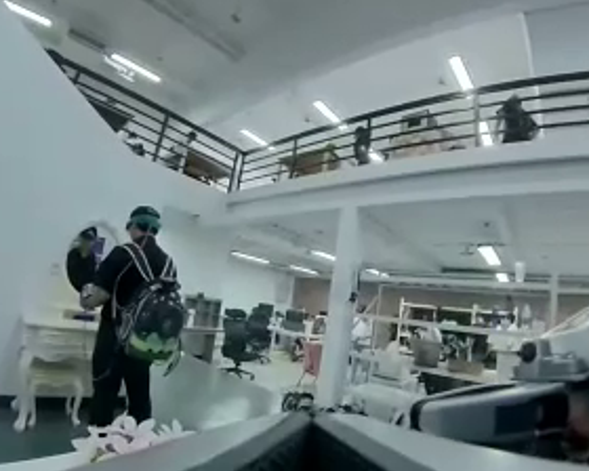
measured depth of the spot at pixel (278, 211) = 4.29 m
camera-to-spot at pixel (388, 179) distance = 3.28 m
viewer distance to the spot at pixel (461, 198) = 2.78 m
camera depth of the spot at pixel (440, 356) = 2.72 m
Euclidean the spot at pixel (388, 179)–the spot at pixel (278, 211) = 1.60 m
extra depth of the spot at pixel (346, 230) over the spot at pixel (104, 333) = 1.88 m
